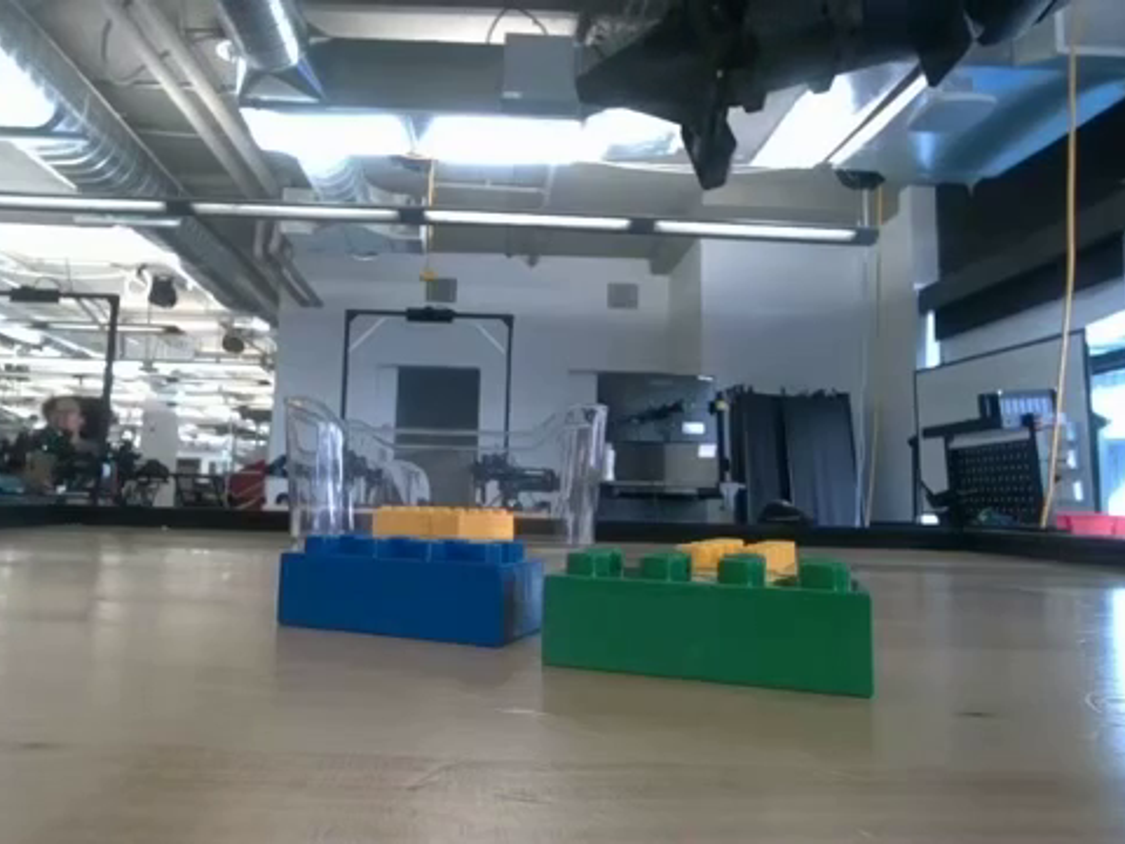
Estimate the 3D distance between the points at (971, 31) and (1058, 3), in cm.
7.5
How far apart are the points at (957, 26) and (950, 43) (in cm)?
0.8
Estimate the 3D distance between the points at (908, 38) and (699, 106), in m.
0.119
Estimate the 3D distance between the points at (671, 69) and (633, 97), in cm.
2.9
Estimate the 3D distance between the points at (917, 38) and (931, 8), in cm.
1.6
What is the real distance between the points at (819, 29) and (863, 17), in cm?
2.6
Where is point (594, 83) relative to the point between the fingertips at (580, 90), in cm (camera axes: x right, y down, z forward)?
0.7, -0.1, -0.8
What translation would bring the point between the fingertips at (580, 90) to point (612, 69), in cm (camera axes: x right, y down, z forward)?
1.8, -0.8, -1.0
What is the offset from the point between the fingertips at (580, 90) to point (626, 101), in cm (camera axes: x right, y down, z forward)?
2.7, 0.8, -0.4
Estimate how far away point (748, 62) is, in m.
0.443
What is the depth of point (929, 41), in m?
0.435
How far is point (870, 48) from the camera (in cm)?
43.0
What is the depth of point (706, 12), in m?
0.414
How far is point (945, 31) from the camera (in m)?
0.425
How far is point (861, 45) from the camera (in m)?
0.430
